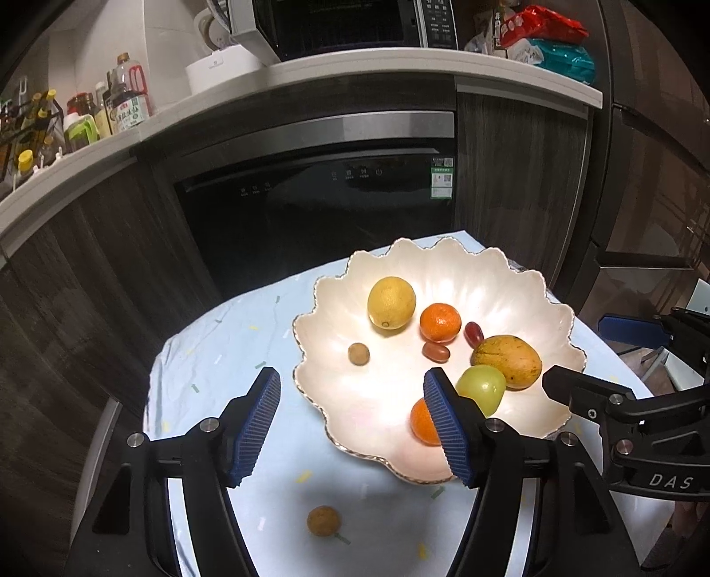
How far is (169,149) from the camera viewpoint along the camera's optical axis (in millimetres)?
404

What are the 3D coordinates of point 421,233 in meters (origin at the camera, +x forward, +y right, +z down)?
(0.537, 0.144, -0.143)

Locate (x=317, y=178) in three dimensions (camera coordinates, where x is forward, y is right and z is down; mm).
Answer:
(467, -63, -230)

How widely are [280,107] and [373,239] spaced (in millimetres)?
324

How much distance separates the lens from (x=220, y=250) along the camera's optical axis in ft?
1.914

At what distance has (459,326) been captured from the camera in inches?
10.83

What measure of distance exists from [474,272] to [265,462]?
1.034ft

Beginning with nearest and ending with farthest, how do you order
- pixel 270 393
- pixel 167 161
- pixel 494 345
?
1. pixel 270 393
2. pixel 494 345
3. pixel 167 161

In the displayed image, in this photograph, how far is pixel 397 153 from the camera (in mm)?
425

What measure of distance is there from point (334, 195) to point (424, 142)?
19.7 cm

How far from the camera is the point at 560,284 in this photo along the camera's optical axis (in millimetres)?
572

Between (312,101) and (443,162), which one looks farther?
(443,162)

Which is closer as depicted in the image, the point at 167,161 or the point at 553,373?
the point at 553,373

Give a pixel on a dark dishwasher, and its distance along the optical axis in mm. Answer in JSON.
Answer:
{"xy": [320, 213], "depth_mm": 519}

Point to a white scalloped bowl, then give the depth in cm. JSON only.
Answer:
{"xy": [377, 413], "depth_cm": 23.4}

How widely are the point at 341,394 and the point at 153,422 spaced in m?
0.230

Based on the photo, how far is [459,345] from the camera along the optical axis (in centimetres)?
28.3

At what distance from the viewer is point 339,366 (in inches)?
10.42

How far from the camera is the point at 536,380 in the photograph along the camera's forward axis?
8.62 inches

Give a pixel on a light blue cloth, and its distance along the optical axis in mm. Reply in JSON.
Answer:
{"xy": [213, 355], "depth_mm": 314}
